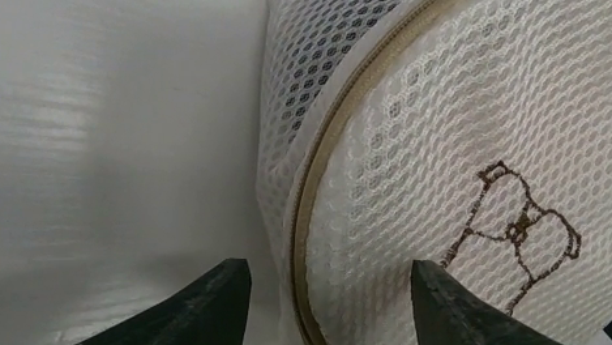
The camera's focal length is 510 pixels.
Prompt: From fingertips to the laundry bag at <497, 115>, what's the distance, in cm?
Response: 6.5 cm

